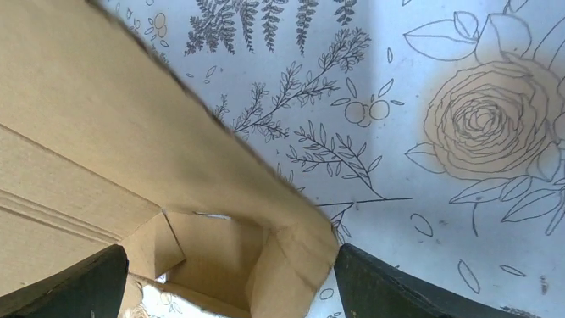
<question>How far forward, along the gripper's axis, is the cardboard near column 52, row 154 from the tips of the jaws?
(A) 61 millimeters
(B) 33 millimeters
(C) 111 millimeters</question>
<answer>A</answer>
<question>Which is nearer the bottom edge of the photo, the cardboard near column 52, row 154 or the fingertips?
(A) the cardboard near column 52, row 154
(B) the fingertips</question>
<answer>B</answer>
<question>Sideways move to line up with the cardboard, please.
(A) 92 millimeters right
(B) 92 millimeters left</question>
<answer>B</answer>
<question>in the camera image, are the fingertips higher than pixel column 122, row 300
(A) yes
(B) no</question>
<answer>A</answer>
